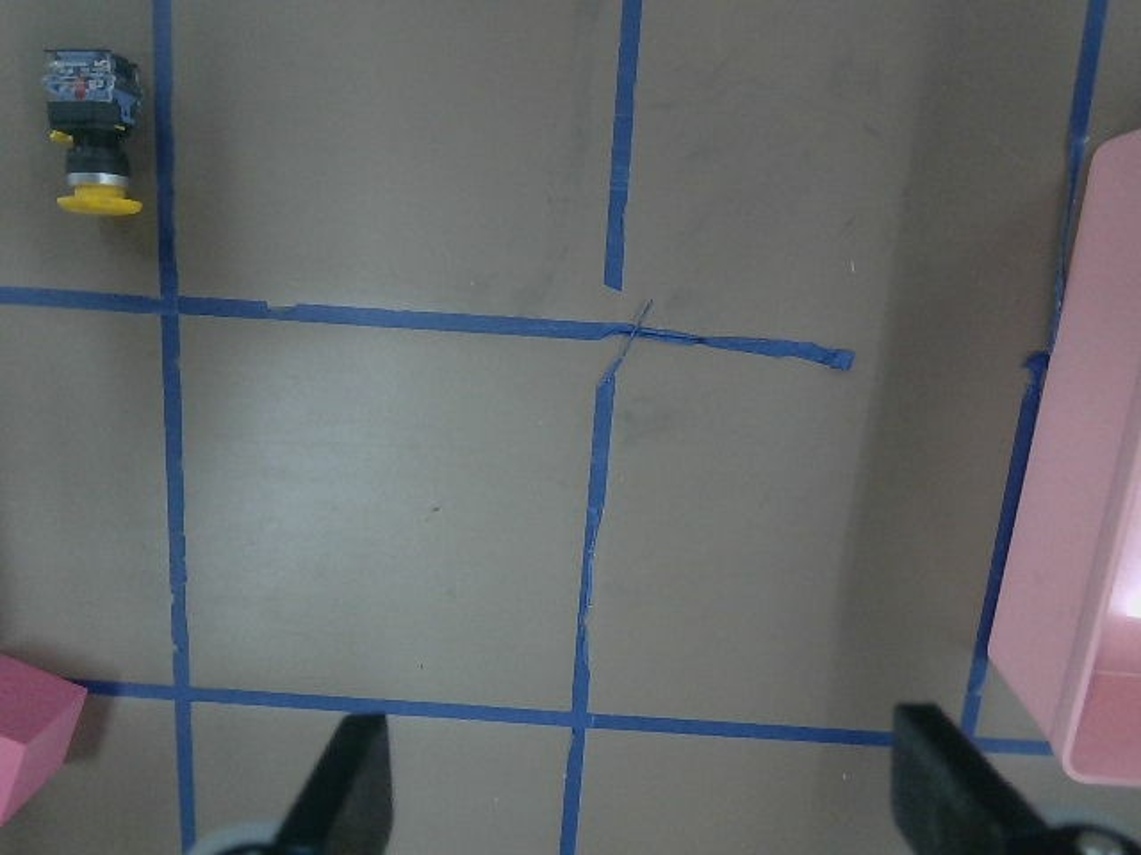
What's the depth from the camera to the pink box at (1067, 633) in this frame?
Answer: 40.2 centimetres
